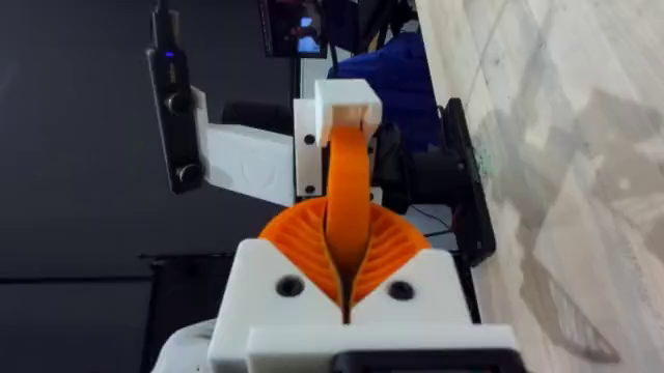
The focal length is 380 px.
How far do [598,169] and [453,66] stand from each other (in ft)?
0.931

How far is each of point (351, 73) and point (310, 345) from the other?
4.969ft

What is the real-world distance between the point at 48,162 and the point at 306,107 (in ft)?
7.937

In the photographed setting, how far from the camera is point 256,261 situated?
5.95 inches

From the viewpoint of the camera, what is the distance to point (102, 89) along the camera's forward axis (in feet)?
7.382

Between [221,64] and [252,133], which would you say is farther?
[221,64]

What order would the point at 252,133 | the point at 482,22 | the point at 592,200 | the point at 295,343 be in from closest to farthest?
the point at 295,343 → the point at 592,200 → the point at 252,133 → the point at 482,22

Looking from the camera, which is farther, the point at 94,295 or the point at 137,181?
the point at 137,181

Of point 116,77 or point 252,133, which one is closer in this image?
point 252,133

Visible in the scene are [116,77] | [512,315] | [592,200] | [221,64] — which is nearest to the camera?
[592,200]

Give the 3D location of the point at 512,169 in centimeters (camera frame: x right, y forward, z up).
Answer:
(16.1, 34.7, 1.1)

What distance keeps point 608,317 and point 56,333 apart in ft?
7.608

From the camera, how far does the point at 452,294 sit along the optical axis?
13.9 centimetres

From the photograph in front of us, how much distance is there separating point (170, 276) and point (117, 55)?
1444 millimetres

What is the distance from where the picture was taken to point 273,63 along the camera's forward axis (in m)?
2.793

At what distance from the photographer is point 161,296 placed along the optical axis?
1.773 m

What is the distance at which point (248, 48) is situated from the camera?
280.6 centimetres

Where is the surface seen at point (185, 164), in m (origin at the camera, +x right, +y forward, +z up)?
(-0.133, 0.333, 0.015)

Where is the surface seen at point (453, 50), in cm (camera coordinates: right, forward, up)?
(15.2, 49.1, 17.0)

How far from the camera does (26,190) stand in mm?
2052

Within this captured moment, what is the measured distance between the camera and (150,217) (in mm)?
2047

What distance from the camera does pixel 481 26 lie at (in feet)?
1.344

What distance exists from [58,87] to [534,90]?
2.689m
